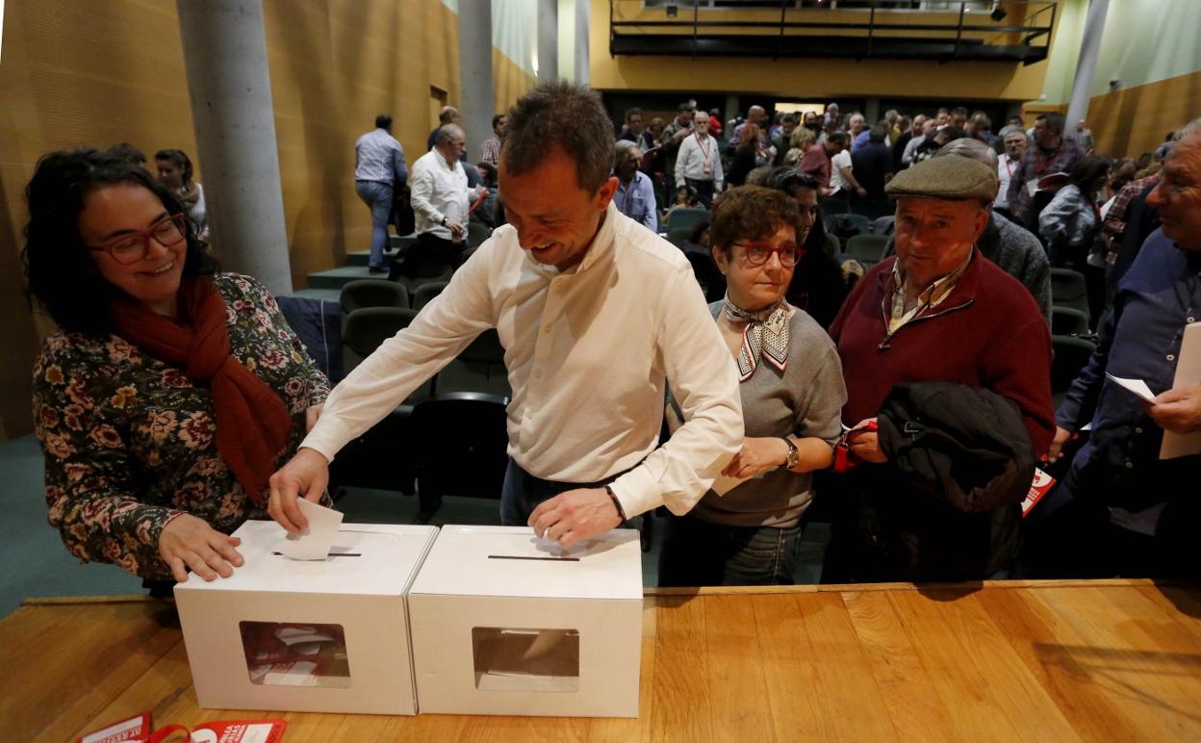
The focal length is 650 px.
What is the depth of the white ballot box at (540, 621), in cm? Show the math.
Edge pixels: (409, 621), (642, 621)
True size ≈ 36.2 cm
Size in the image = 642 - 409 = 233 px
Distance from the camera = focal length × true size / size in the image = 650 × 36.2 / 233 = 101.0 cm
